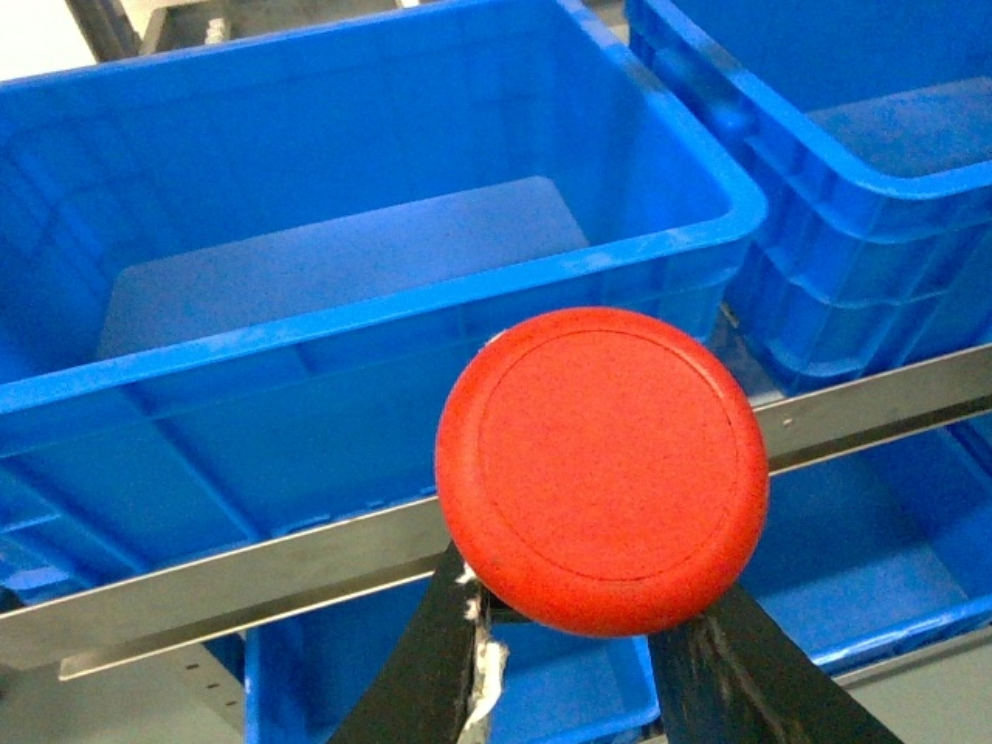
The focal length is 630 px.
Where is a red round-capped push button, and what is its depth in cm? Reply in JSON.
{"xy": [603, 470], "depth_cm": 6.4}
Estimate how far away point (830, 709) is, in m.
0.06
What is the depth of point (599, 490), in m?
0.06
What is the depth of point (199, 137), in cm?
46.9
